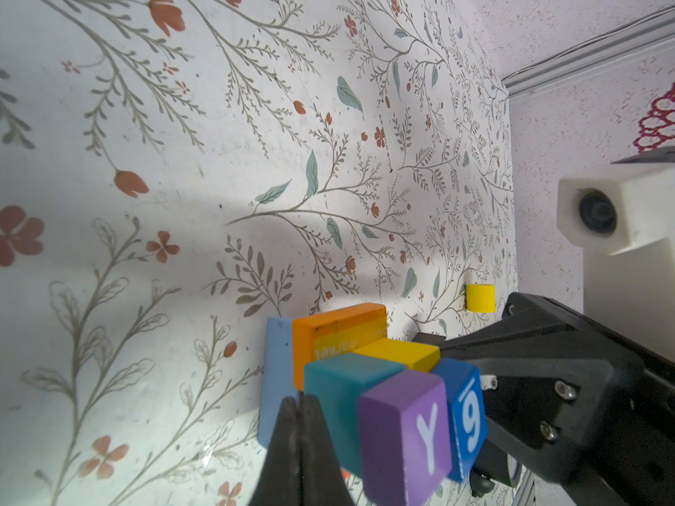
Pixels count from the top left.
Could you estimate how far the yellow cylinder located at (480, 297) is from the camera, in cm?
38.1 cm

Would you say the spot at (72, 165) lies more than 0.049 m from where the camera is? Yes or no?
yes

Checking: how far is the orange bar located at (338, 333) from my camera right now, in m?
0.131 m

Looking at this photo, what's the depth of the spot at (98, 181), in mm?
96 mm

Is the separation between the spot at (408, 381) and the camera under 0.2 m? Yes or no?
yes

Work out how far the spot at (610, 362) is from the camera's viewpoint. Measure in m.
0.132 m

